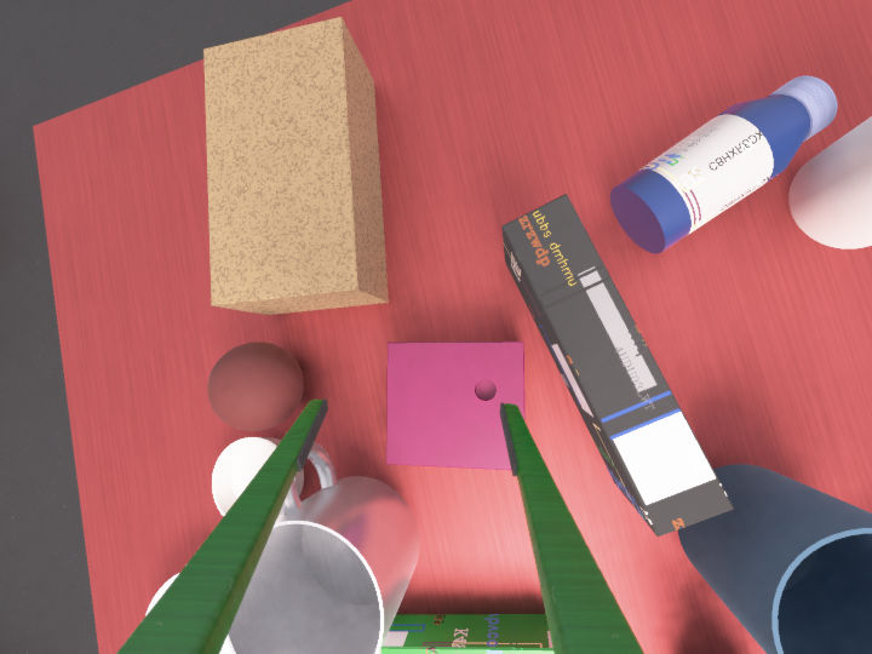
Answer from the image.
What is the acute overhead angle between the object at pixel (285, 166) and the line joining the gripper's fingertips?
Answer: 84 deg
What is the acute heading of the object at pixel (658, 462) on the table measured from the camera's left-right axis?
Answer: 65 deg
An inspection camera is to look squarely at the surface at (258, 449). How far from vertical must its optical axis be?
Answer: 0 deg
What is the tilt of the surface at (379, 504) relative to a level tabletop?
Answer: 89 deg
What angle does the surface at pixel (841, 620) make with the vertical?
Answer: 1 deg
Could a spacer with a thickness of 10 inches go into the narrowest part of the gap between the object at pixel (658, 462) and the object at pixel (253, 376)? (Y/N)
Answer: N
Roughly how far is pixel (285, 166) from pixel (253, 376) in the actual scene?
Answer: 5 inches
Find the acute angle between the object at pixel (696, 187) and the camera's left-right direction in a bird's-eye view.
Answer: 34 deg
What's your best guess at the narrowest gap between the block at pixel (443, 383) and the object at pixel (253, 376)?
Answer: 2 inches
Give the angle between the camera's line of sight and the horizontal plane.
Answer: 79 deg
